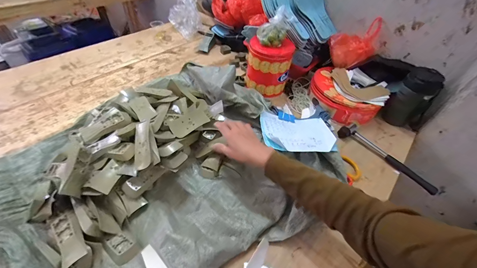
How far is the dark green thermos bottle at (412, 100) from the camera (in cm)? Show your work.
Edge pixels: (434, 69), (392, 125)
True size ≈ 22.2 cm
Size in pixels = √((434 - 392)² + (125 - 69)²) = 70 px
Focal length ≈ 210 px
Depth = focal length × true size / size in pixels = 210 × 22.2 / 70 = 66.6 cm
